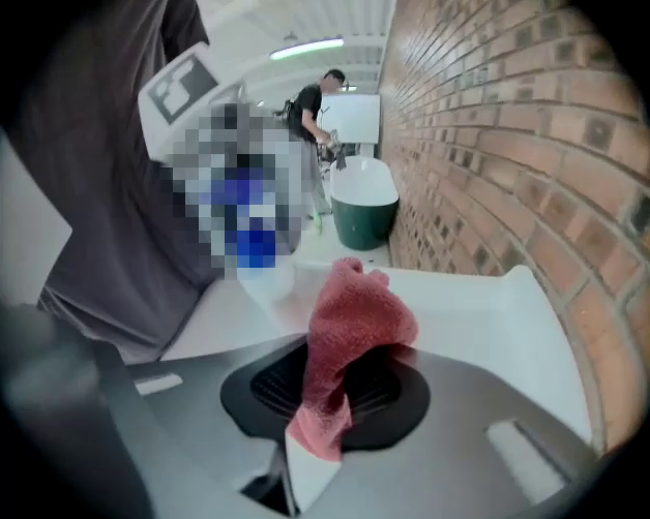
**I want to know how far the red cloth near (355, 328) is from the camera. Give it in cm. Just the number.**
7.2

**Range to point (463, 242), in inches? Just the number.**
13.7

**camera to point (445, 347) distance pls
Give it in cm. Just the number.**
14.1

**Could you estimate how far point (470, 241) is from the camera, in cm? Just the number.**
31.5

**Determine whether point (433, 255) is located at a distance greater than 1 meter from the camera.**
no

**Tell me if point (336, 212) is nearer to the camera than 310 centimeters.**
yes

